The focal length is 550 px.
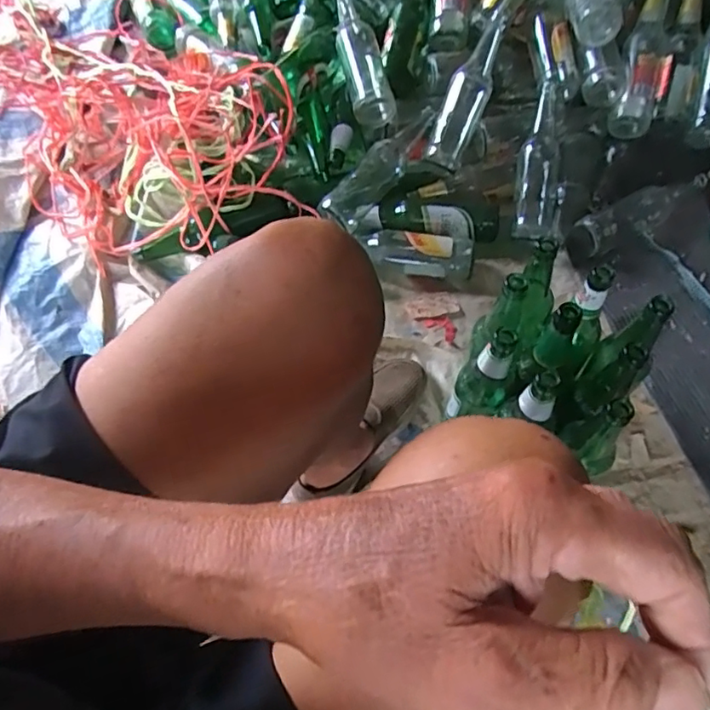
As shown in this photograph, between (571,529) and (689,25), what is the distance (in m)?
1.291

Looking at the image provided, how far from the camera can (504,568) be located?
14.6 centimetres

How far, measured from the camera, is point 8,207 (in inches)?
42.45

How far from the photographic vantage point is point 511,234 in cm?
98.5

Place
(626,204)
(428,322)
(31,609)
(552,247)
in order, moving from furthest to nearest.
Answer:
(626,204), (428,322), (552,247), (31,609)

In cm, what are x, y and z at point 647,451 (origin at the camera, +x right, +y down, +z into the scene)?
(43.2, 14.3, 79.6)

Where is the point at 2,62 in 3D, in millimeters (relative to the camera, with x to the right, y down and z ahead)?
(-804, -667, 1336)

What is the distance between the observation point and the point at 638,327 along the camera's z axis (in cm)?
63.1

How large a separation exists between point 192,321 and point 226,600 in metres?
0.179

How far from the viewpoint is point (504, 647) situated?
0.137m

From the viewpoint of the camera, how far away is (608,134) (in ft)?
3.589

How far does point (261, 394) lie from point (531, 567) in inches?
7.28

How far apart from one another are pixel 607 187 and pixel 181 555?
3.594 feet

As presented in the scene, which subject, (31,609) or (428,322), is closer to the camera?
(31,609)

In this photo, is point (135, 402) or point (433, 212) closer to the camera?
point (135, 402)

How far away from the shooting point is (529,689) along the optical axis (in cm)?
13.4

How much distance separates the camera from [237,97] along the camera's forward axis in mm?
1053

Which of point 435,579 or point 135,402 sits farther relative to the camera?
point 135,402

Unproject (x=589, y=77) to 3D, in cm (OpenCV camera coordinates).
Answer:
(42.3, -49.8, 100.3)

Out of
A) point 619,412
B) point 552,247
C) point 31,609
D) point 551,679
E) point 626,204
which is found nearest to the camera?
point 551,679

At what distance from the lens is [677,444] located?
31.68 inches

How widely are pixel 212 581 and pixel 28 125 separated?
134.8 cm

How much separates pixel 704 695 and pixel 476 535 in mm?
79
